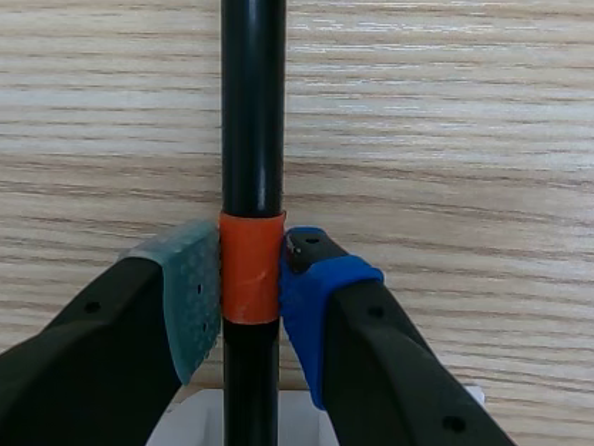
Question: How far away does the black charging rod at (251,63) sit from the point where this was shot?
A) 0.098 metres
B) 0.066 metres
C) 0.030 metres
D) 0.044 metres
Answer: A

Question: Say which is nearer to the lens: point (36,109) or point (123,339).
A) point (36,109)
B) point (123,339)
Answer: B

Question: Camera distance of point (183,160)?
A) 0.130 metres
B) 0.213 metres
C) 0.570 metres
D) 0.348 metres
Answer: A

Question: I want to know how far point (563,321) is from the camera.
A) 0.083 metres
B) 0.141 metres
C) 0.239 metres
D) 0.407 metres
Answer: B

Question: Nearer to camera: point (522,264), or point (47,376)?
A) point (522,264)
B) point (47,376)
Answer: B

